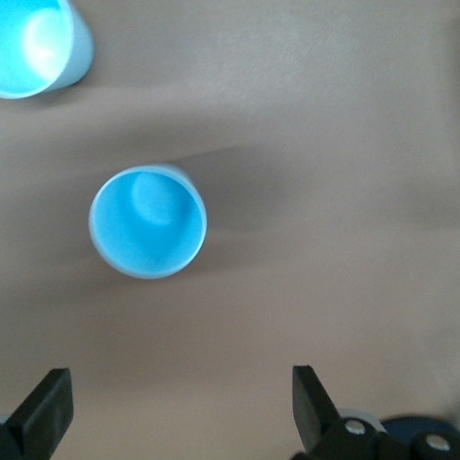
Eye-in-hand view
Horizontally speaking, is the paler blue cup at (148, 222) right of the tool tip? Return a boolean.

False

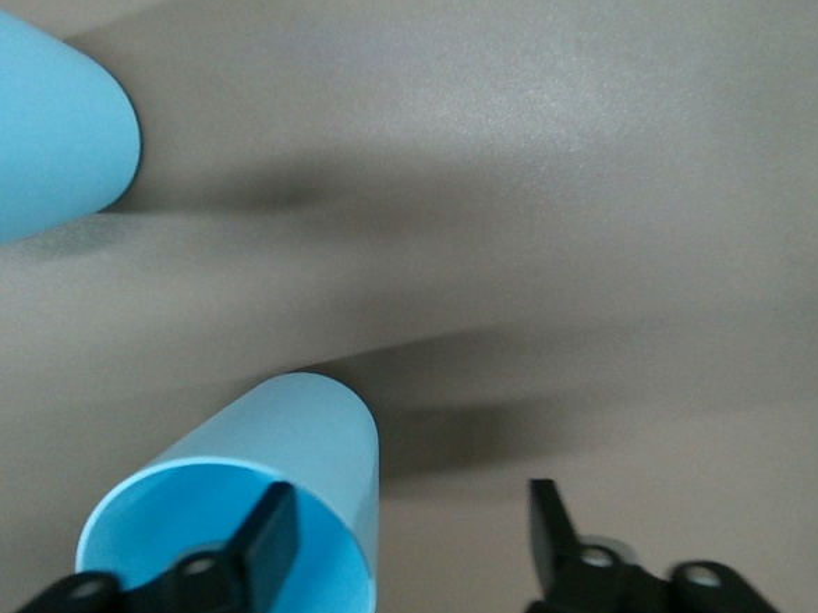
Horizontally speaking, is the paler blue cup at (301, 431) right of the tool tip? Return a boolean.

False

